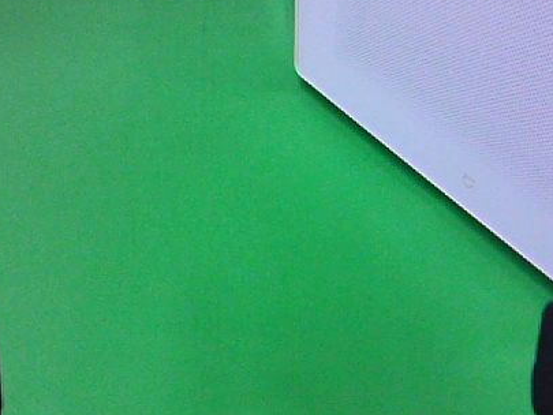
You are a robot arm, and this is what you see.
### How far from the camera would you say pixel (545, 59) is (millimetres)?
348 mm

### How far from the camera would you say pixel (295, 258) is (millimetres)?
443 mm

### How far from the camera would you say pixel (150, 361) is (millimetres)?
397 mm

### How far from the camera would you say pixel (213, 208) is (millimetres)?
474 mm

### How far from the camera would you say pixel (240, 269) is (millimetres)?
438 mm

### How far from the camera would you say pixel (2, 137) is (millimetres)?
529 mm

